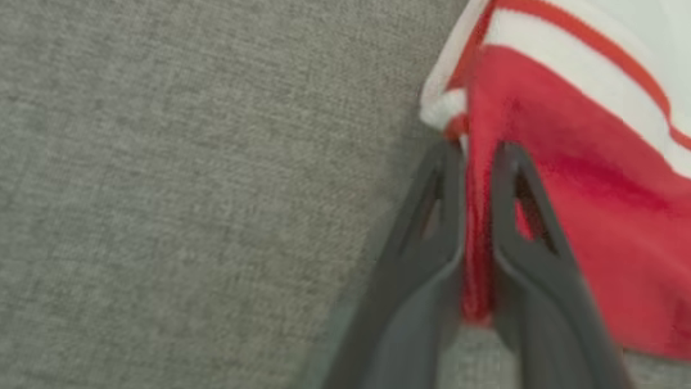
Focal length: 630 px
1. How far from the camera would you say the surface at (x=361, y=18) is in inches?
5.6 inches
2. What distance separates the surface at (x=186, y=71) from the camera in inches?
5.1 inches
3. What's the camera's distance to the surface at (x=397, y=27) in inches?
5.7 inches
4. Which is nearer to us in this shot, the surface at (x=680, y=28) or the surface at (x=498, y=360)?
the surface at (x=498, y=360)
